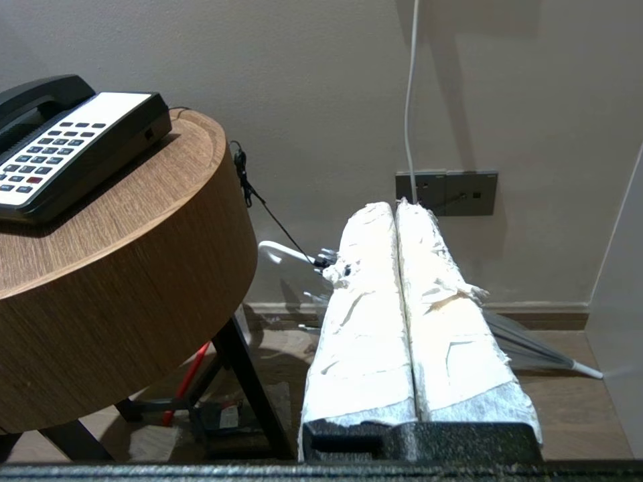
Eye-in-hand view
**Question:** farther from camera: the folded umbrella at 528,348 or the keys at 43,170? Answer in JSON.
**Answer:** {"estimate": "folded umbrella"}

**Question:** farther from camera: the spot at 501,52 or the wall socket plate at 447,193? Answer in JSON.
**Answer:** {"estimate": "wall socket plate at 447,193"}

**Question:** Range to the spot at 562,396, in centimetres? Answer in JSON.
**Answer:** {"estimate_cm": 80.5}

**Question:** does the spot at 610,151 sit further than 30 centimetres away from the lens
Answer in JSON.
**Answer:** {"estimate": true}

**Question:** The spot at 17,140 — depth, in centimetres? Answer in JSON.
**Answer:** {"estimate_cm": 47.8}

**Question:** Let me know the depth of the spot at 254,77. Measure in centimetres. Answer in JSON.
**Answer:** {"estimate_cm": 67.5}

